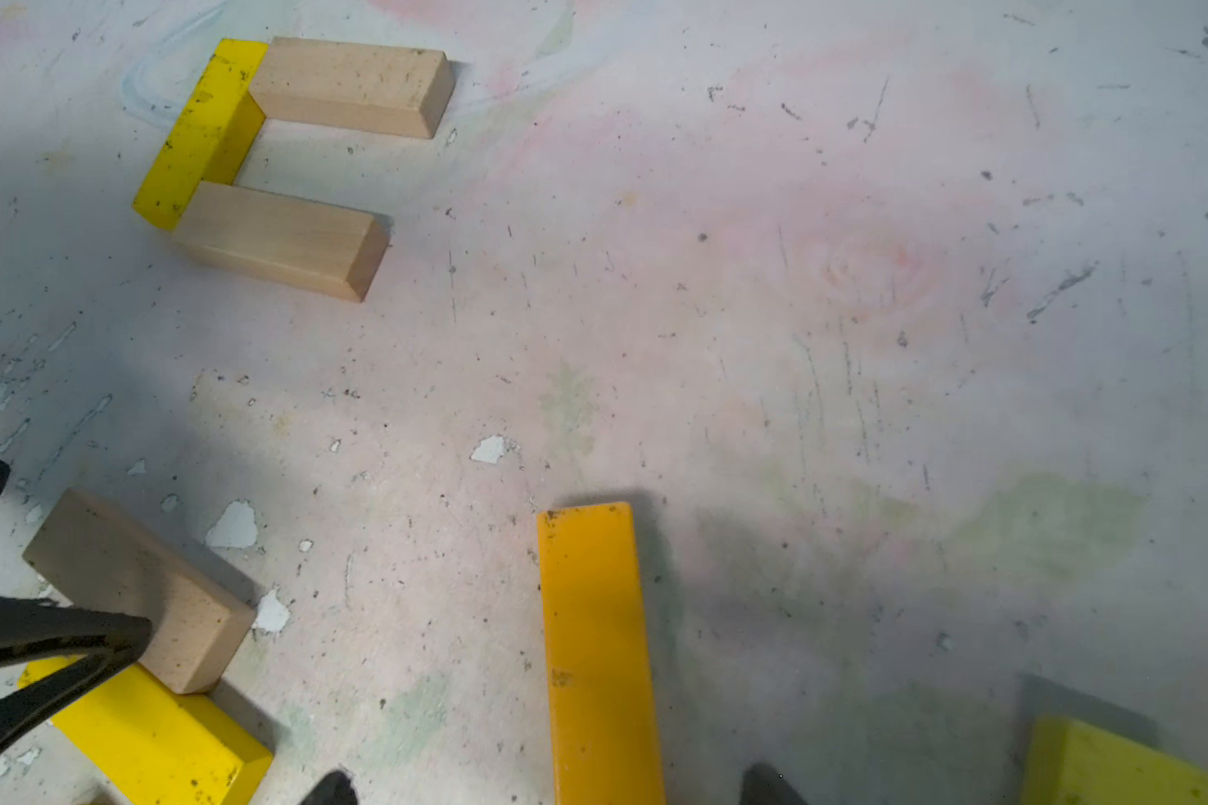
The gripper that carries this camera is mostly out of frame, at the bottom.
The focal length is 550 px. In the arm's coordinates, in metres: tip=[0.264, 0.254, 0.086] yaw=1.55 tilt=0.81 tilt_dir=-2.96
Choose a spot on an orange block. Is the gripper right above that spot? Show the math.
Orange block: at (594, 648)
Spot straight below the gripper: (580, 748)
Error right in the picture ~ 0.004 m
Error up in the picture ~ 0.025 m
Picture right, in the arm's axes = (cos(yaw), sin(yaw)) = (cos(1.55), sin(1.55)) = (0.021, 1.000)
Picture up, in the arm's axes = (-sin(yaw), cos(yaw)) = (-1.000, 0.021)
Move = error right * picture right + error up * picture up = 0.004 * (0.021, 1.000) + 0.025 * (-1.000, 0.021) = (-0.025, 0.005) m
New position = tip + move = (0.264, 0.254) + (-0.025, 0.005) = (0.239, 0.259) m
Length of the move = sqrt((-0.025)**2 + 0.005**2) = 0.025 m
Lined up (within 0.02 m)? 0.025 >= 0.02, so no
